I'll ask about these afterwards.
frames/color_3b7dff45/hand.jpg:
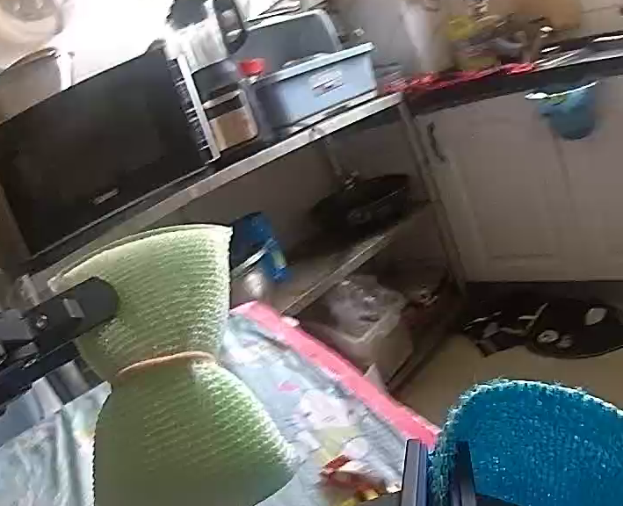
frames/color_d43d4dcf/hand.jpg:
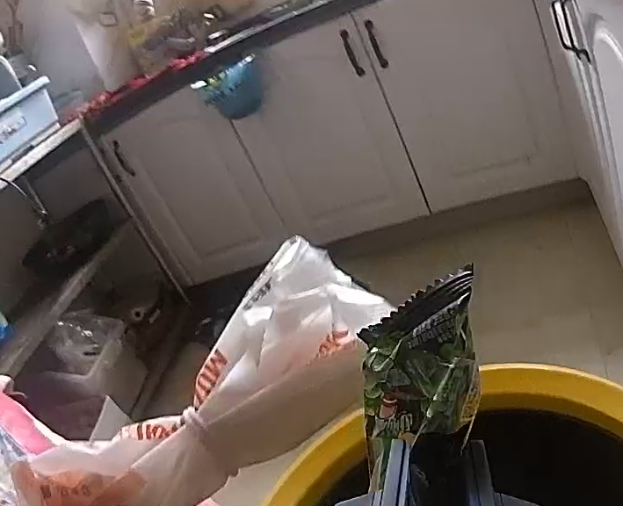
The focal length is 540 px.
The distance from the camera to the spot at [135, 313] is 1.52m.
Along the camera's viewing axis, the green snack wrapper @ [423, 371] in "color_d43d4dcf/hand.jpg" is 0.11m out.
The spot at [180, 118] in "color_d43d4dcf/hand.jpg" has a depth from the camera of 1.45m.
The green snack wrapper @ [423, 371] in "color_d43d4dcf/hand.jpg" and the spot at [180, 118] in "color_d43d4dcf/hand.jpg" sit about 1.46m from each other.
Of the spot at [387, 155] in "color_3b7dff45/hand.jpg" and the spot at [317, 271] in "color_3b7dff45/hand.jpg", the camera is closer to the spot at [317, 271] in "color_3b7dff45/hand.jpg".
